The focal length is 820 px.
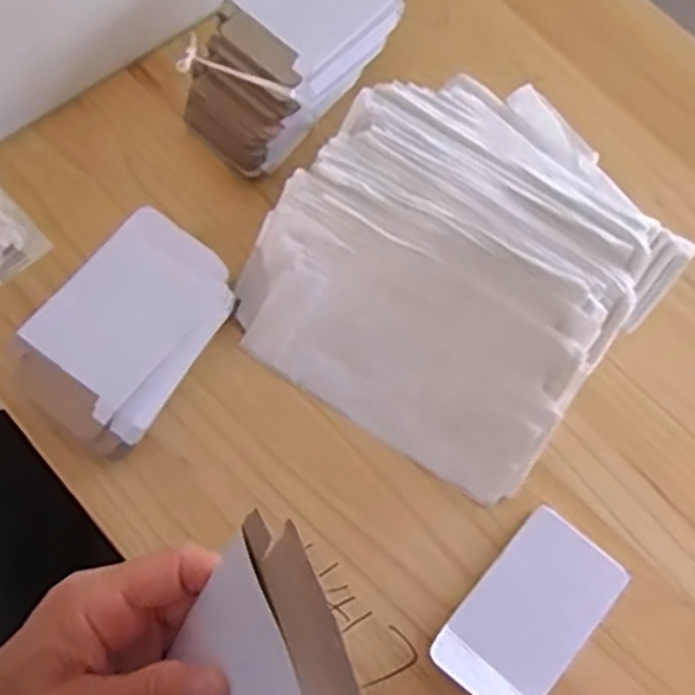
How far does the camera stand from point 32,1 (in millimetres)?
668

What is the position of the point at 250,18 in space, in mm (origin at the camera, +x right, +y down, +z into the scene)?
(-82, -276, 693)

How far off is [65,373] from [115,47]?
33.6cm

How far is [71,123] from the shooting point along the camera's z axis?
748 mm

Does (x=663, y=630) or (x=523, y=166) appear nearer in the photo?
(x=663, y=630)

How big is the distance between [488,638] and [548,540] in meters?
0.087

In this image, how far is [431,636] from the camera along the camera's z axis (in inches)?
23.65

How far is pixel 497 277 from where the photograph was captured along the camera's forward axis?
2.139ft

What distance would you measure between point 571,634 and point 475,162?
0.374 meters

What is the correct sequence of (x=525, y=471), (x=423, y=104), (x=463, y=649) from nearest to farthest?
(x=463, y=649)
(x=525, y=471)
(x=423, y=104)

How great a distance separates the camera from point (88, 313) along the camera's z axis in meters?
0.626

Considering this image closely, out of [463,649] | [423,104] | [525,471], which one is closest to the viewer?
[463,649]

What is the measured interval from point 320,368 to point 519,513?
193 mm

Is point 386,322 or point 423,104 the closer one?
point 386,322

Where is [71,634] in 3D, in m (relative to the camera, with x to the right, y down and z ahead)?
(-0.097, 0.101, 0.279)

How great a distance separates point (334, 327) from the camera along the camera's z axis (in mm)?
667

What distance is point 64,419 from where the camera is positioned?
1.945 ft

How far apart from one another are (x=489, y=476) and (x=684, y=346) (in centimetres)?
20.7

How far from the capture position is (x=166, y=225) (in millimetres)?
651

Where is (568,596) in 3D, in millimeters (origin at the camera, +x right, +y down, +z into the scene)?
(162, 182, 607)

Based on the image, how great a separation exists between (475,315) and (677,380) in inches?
7.21

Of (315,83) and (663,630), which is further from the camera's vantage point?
(315,83)

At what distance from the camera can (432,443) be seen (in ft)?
2.155
